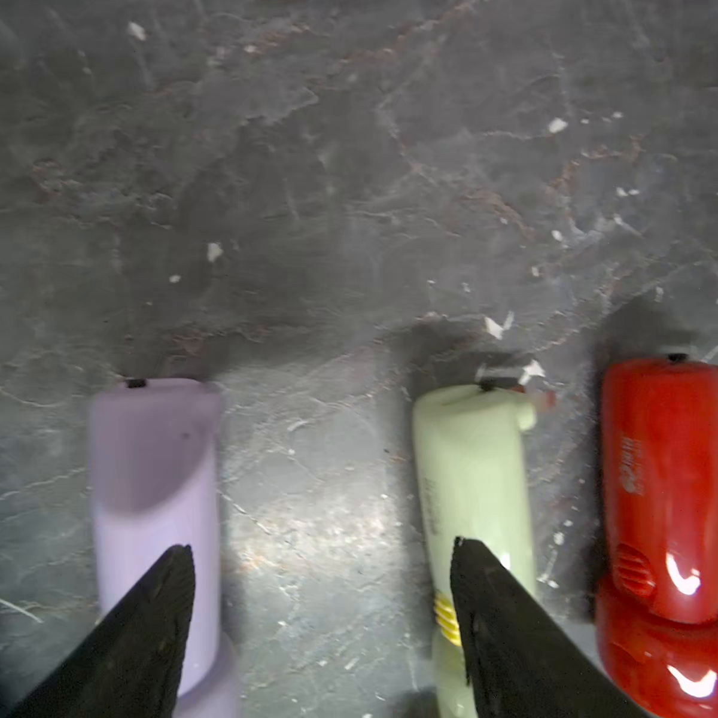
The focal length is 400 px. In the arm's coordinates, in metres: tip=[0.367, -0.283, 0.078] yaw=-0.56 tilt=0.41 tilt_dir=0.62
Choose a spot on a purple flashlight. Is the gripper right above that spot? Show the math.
Purple flashlight: at (154, 471)
Going straight down, the gripper lands at: (299, 467)
Gap right in the picture ≈ -0.046 m
Gap up in the picture ≈ 0.011 m
Picture right, in the arm's axes = (cos(yaw), sin(yaw)) = (cos(-0.56), sin(-0.56)) = (0.847, -0.531)
Picture up, in the arm's axes = (-sin(yaw), cos(yaw)) = (0.531, 0.847)
Move = gap right × picture right + gap up × picture up = -0.046 × (0.847, -0.531) + 0.011 × (0.531, 0.847) = (-0.033, 0.034) m
Target = tip + move = (0.367, -0.283) + (-0.033, 0.034) = (0.334, -0.249) m
Distance to move = √((-0.033)² + 0.034²) = 0.047 m
Lined up (within 0.02 m)? 0.047 ≥ 0.02, so no
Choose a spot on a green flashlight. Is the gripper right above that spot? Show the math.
Green flashlight: at (471, 471)
Going straight down, the gripper lands at: (299, 467)
Gap right in the picture ≈ 0.052 m
Gap up in the picture ≈ 0.008 m
Picture right, in the arm's axes = (cos(yaw), sin(yaw)) = (cos(-0.56), sin(-0.56)) = (0.847, -0.531)
Picture up, in the arm's axes = (-sin(yaw), cos(yaw)) = (0.531, 0.847)
Move = gap right × picture right + gap up × picture up = 0.052 × (0.847, -0.531) + 0.008 × (0.531, 0.847) = (0.048, -0.021) m
Target = tip + move = (0.367, -0.283) + (0.048, -0.021) = (0.415, -0.304) m
Distance to move = √(0.048² + (-0.021)²) = 0.052 m
Lined up (within 0.02 m)? 0.052 ≥ 0.02, so no
